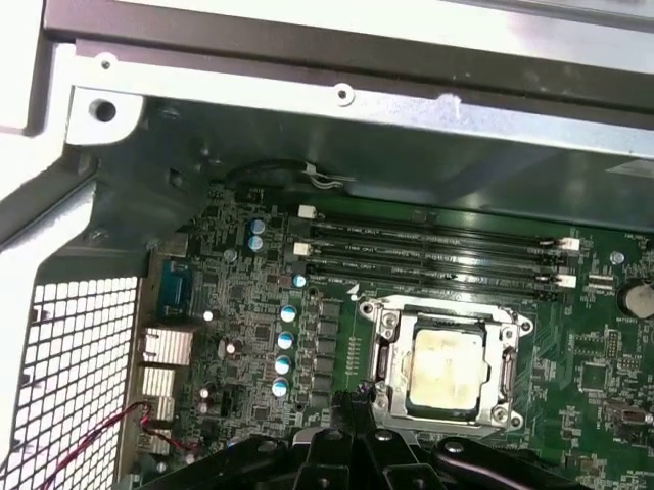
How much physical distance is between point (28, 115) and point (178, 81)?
0.031 metres

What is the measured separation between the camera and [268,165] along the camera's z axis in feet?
0.605

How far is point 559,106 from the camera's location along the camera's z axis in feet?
0.288

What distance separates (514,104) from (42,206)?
111 mm

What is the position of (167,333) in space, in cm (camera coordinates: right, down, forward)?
(-7.9, 4.1, 20.1)

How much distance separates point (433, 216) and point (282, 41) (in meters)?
0.170

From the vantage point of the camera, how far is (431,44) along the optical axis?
86 mm

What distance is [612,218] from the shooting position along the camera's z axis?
21.9 cm

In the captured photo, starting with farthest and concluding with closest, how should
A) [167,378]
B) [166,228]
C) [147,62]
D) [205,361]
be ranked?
1. [205,361]
2. [167,378]
3. [166,228]
4. [147,62]

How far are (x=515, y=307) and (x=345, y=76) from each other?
200 millimetres

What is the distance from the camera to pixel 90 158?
9.5cm

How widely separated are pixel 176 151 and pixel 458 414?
0.663ft

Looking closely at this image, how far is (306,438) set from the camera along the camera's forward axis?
0.365ft

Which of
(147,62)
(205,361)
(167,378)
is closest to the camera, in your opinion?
(147,62)

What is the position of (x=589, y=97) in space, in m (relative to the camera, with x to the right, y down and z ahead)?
(0.057, -0.033, 0.087)

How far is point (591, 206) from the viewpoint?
0.193 meters

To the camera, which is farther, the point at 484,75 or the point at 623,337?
the point at 623,337

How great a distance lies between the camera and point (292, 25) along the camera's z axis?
3.34 inches

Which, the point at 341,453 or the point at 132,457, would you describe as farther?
the point at 132,457

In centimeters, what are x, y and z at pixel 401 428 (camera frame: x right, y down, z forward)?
(4.3, 10.2, 23.0)

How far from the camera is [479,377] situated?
0.229 metres

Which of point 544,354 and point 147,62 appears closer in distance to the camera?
point 147,62

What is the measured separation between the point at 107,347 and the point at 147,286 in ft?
0.132
